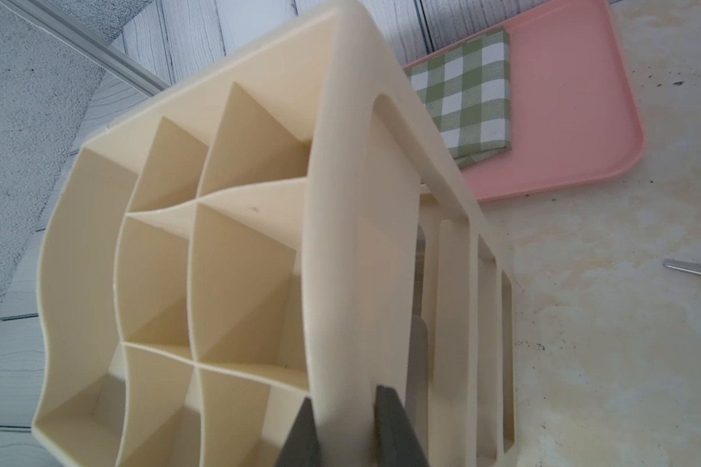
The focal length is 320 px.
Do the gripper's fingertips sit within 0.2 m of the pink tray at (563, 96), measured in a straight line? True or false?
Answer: false
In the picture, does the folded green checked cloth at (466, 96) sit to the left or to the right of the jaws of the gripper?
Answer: right
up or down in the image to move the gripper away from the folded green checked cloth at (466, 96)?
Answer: down
